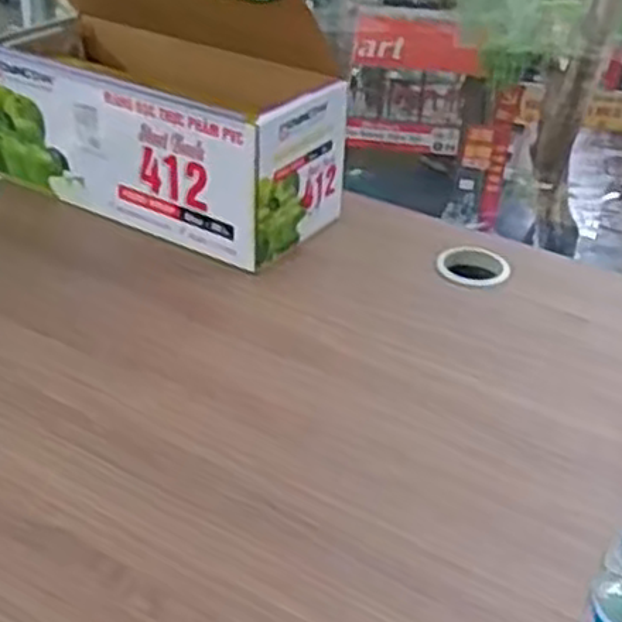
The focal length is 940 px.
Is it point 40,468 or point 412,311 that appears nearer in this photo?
point 40,468

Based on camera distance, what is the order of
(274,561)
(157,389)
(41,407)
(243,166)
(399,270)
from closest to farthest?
(274,561)
(41,407)
(157,389)
(243,166)
(399,270)

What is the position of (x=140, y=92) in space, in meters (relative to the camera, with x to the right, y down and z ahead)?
(-0.152, -0.194, 0.830)

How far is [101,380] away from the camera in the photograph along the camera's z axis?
0.690 metres

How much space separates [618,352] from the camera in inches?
29.85

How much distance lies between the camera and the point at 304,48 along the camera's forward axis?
2.602 ft

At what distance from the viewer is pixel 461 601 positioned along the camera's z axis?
0.547 meters

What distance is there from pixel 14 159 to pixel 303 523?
555 millimetres

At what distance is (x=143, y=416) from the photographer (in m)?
0.659

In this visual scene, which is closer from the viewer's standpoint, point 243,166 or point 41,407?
point 41,407

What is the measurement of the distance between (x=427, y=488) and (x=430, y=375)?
13.8 cm

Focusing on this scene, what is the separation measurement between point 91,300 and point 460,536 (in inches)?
15.25

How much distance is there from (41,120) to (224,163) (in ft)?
0.726

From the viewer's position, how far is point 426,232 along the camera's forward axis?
3.006 feet

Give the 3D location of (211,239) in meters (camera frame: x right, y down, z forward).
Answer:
(-0.091, -0.065, 0.857)

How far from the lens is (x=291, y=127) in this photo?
81.7 centimetres

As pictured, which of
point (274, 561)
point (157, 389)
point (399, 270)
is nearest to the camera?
point (274, 561)

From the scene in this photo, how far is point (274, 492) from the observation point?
62.2 cm

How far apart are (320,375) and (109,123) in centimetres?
31.8

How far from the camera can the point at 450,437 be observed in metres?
0.685

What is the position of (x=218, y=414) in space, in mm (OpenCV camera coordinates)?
(-68, 76, 686)

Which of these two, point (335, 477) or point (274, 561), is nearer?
point (274, 561)

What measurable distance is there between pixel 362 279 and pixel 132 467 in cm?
33.3
